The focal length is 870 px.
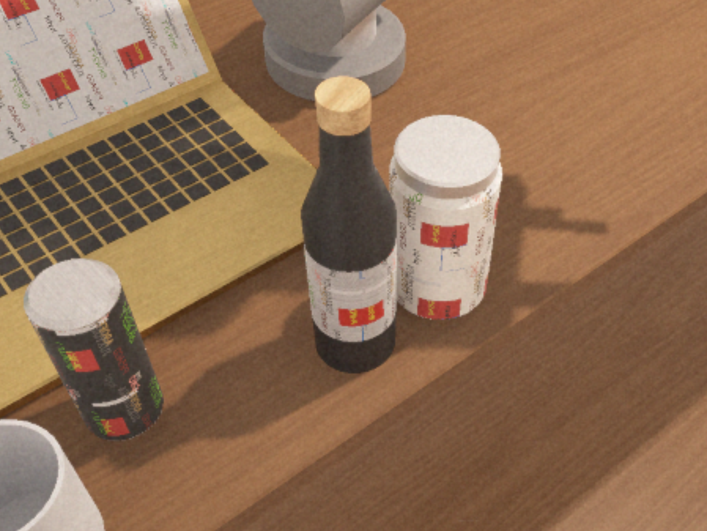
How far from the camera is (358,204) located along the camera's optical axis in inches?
20.37

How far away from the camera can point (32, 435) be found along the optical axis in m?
0.526

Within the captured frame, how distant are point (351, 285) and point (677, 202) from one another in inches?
13.60

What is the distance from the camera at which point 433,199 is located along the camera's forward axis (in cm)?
56.8

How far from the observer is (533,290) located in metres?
0.680

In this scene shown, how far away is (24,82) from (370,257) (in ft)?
1.254

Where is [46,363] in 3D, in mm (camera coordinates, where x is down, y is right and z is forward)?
(69, -212, 636)

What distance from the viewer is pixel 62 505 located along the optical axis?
49.7 centimetres

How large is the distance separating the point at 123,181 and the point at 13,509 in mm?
285

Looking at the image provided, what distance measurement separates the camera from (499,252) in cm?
70.7

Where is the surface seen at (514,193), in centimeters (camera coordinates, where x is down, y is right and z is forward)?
(-6.4, 14.1, 75.2)

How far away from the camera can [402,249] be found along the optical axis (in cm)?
61.9

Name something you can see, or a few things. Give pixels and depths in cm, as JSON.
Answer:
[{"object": "jar", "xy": [444, 213], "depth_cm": 56.9}, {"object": "bottle", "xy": [350, 235], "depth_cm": 52.7}, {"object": "can", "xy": [95, 347], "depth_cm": 52.6}, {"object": "laptop", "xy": [19, 120], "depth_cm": 76.2}]

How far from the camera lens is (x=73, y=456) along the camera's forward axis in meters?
0.603
